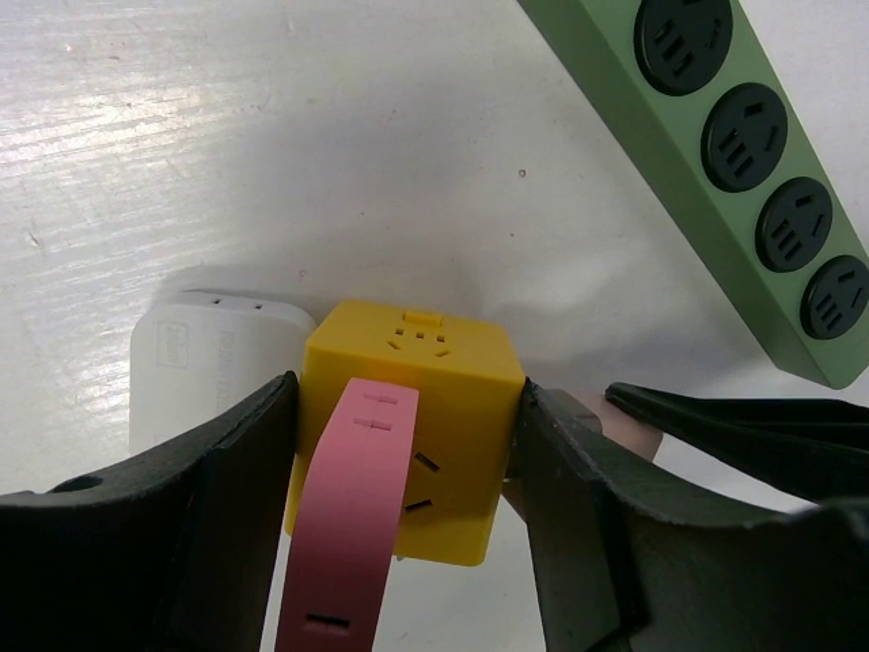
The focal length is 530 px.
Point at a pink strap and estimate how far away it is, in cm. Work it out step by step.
Position in the image: (345, 530)
Edge pixels: (297, 510), (397, 530)
Size in the image = √((397 - 297)² + (530 - 510)²) = 102 px
Physical size ≈ 1.7 cm
Distance = focal length · physical size / size in the image = 530 · 1.7 / 102 = 8.8 cm
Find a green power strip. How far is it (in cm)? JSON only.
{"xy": [676, 75], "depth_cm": 17.1}
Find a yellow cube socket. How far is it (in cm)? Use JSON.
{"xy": [463, 367], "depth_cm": 13.5}
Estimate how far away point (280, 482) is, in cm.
12.6
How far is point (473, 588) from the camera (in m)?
0.250
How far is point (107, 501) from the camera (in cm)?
6.1
